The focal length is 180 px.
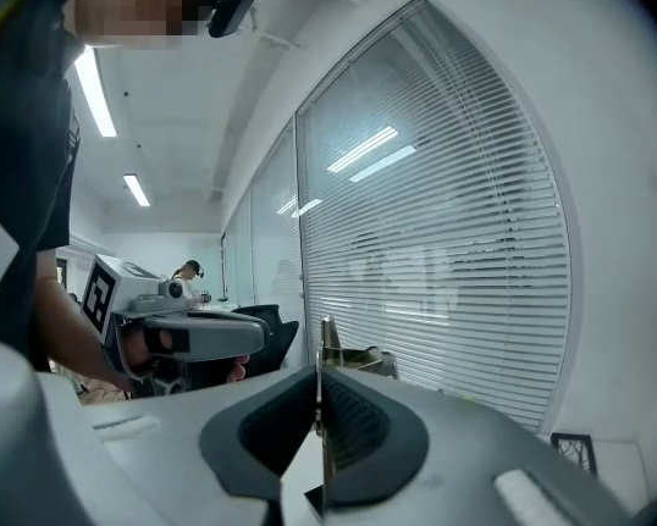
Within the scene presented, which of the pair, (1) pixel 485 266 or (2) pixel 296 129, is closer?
(1) pixel 485 266

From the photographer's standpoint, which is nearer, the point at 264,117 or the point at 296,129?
the point at 296,129

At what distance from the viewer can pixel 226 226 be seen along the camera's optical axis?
3606 mm

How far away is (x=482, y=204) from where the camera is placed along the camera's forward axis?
40.3 cm

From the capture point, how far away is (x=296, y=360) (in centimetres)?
115.1

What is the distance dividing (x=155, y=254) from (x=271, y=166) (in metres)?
4.00

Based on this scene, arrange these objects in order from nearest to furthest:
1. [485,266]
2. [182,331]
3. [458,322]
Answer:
[182,331] < [485,266] < [458,322]

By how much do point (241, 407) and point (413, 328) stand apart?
2.016 ft

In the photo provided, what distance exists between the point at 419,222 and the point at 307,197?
695mm

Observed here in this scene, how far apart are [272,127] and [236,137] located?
1654 millimetres

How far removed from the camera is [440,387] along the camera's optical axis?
468 millimetres

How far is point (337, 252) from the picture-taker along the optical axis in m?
0.86

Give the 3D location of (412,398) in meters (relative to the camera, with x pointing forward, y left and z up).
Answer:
(0.075, -0.043, -0.067)

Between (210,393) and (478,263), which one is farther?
(478,263)

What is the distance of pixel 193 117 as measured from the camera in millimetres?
1804

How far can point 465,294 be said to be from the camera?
444 millimetres

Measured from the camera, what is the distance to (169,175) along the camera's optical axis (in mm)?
2751

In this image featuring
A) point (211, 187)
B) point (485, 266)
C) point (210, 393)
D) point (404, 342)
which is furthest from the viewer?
point (211, 187)

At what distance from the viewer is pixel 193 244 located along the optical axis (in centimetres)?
390.6

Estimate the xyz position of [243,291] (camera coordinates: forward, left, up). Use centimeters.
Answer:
(238.5, 117.1, -38.3)

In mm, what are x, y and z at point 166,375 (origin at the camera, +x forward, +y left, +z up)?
(125, 157, -109)

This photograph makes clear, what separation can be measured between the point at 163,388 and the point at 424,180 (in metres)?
0.72

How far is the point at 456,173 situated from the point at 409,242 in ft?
0.83
